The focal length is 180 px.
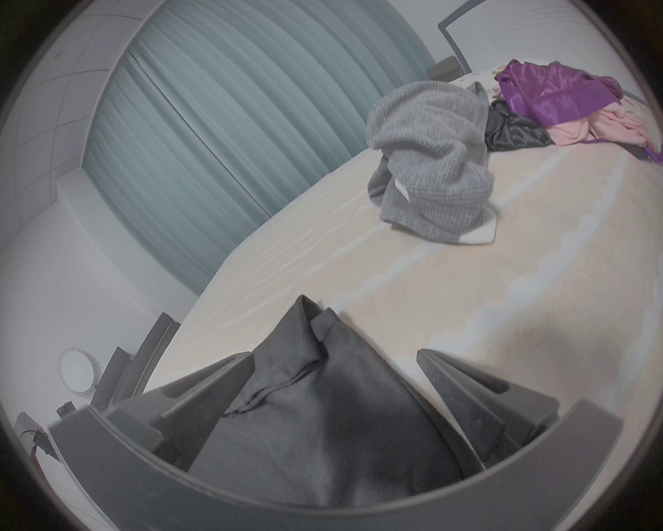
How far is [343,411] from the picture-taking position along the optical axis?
0.277ft

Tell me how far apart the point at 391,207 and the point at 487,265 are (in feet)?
0.312

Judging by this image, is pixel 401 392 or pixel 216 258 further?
pixel 216 258

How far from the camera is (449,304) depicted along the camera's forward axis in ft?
0.320

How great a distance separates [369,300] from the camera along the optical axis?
14.1 centimetres

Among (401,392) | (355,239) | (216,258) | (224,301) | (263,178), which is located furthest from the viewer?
(216,258)

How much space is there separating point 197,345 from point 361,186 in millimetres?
515

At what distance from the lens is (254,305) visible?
27.3cm

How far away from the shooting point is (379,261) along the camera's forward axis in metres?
0.167

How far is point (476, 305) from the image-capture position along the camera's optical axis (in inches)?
3.38

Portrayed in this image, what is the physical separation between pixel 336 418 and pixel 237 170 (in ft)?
4.896

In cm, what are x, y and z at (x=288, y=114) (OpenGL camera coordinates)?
(-28.0, 99.4, -94.1)

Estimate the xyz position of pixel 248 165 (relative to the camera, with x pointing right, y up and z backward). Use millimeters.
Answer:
(-604, 726, -1121)

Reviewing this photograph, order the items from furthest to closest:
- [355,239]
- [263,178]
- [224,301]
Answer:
1. [263,178]
2. [224,301]
3. [355,239]

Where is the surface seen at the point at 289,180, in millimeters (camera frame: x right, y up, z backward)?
(-304, 619, -1206)

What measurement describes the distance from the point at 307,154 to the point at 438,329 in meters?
1.311

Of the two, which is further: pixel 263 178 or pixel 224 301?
pixel 263 178

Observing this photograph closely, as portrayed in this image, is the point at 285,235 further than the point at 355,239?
Yes

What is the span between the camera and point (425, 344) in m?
0.091

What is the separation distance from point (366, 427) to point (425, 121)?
0.738 ft

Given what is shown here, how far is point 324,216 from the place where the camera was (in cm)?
36.6

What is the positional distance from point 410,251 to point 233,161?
4.736 ft

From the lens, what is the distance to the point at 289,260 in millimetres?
313
